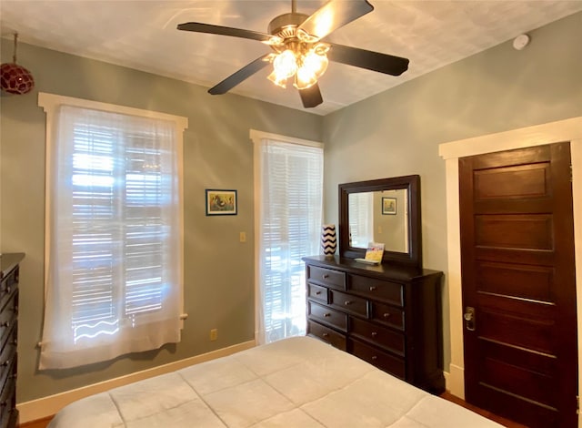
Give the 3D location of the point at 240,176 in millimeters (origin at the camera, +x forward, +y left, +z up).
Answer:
(3254, 530, 397)

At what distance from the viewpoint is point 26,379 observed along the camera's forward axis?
7.37 ft

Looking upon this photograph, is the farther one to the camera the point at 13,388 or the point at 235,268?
the point at 235,268

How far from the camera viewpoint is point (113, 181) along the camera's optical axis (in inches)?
99.1

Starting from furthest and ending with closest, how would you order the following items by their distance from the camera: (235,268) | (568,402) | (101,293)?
(235,268), (101,293), (568,402)

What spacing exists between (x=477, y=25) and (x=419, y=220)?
1537 millimetres

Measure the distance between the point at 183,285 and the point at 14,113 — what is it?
182cm

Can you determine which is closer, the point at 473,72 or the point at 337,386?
the point at 337,386

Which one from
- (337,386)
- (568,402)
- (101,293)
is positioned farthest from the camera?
(101,293)

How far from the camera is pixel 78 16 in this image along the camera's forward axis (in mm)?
1965

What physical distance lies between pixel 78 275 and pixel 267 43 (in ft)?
7.13

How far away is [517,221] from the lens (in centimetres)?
221

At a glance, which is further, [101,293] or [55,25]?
[101,293]

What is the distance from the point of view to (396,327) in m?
2.49

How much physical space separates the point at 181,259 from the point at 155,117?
1296 mm

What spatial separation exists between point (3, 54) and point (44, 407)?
2561mm

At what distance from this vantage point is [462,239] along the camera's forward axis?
2523 mm

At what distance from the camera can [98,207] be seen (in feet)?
8.06

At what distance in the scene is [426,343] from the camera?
2543 mm

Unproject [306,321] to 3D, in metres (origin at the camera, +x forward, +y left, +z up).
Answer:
(3.36, -0.17, -1.17)

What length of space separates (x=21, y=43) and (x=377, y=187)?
3146mm

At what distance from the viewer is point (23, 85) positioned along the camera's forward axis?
213 centimetres

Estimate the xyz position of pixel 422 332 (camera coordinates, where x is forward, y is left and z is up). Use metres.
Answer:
(2.51, -1.07, -0.96)
